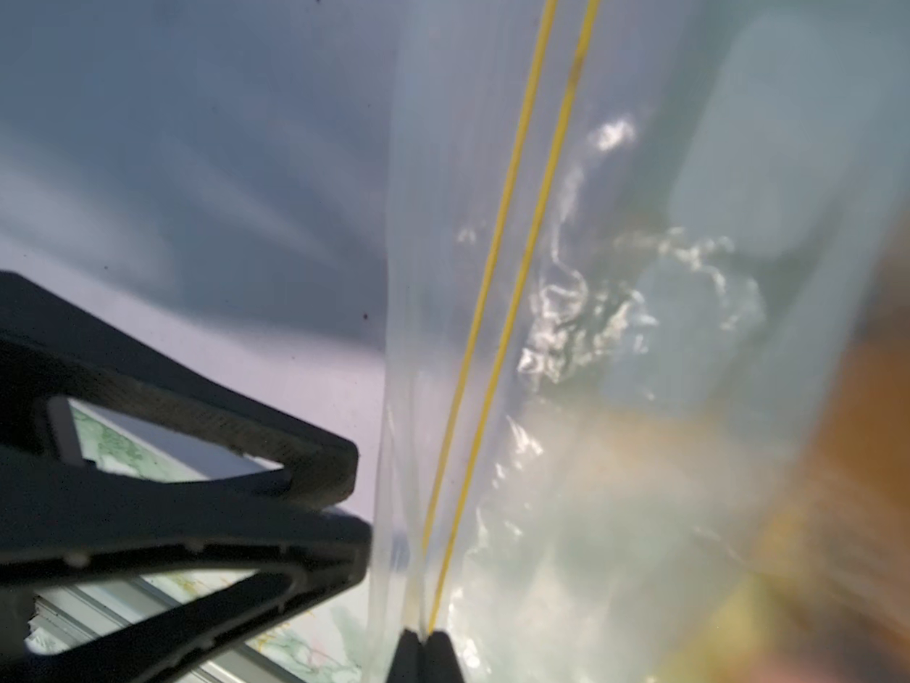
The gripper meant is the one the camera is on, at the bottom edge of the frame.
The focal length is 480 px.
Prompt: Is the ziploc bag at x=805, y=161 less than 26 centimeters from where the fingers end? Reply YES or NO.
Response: YES

